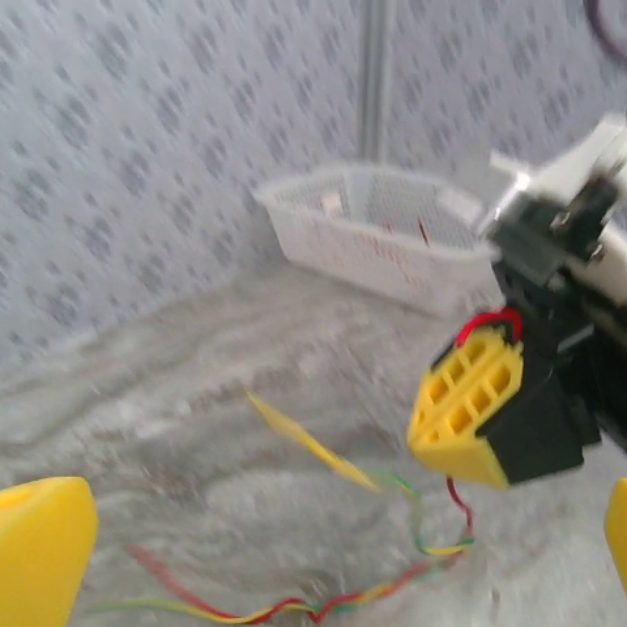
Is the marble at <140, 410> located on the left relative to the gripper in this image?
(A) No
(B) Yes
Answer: B
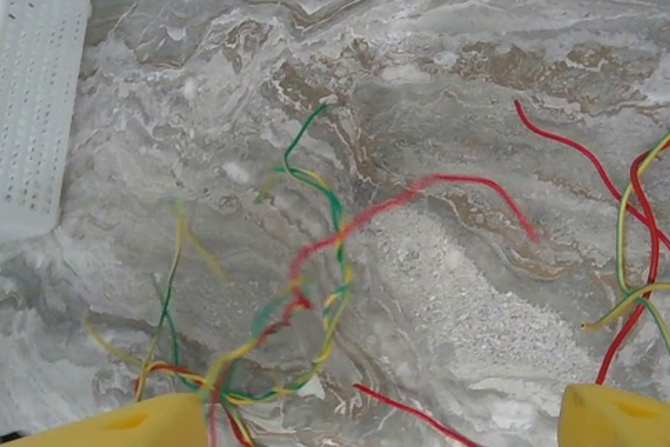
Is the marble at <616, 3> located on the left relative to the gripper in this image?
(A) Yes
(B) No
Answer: B
